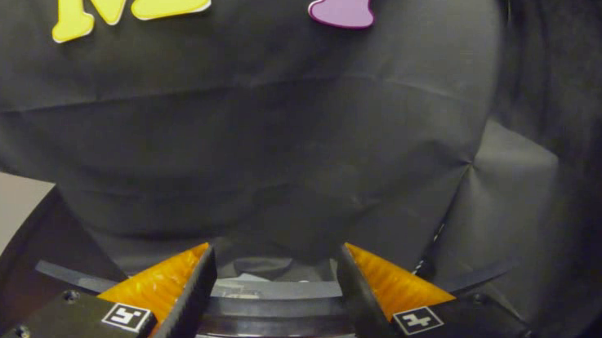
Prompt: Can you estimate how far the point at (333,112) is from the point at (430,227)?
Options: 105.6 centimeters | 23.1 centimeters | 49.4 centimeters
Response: 49.4 centimeters

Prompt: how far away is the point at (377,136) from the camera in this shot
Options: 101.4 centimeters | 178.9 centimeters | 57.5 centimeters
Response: 57.5 centimeters

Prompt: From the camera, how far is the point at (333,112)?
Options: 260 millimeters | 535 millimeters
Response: 535 millimeters

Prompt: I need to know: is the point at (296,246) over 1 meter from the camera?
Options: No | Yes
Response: No

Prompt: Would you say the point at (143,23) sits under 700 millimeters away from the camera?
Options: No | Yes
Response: Yes

